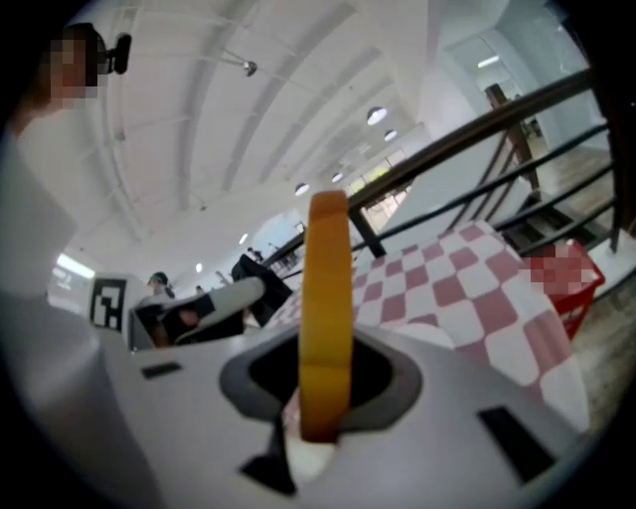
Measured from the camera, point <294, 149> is 4.13 metres away.
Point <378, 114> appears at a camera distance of 2.43 metres.
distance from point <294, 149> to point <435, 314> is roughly 5.19 metres
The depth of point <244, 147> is 2.85 metres.
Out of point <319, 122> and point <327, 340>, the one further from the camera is point <319, 122>.
